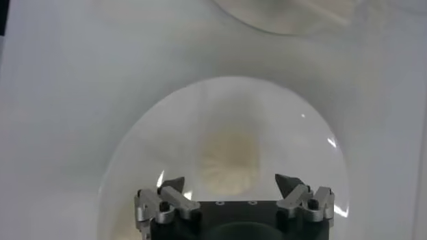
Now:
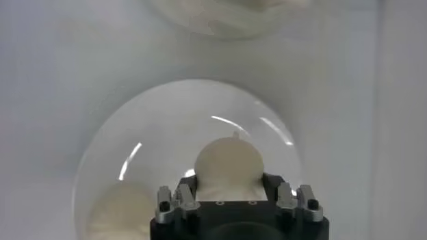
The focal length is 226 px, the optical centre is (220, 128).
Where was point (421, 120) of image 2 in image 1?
out of view
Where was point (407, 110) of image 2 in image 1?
out of view
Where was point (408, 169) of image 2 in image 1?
out of view
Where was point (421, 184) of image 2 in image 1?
out of view
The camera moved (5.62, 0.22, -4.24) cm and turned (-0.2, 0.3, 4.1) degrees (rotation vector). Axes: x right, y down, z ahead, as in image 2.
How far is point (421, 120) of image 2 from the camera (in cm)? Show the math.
In image 1: out of view, so can't triangulate
Estimated depth ≈ 44.5 cm
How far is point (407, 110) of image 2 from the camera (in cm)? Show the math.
In image 1: out of view, so can't triangulate
Estimated depth ≈ 43.3 cm
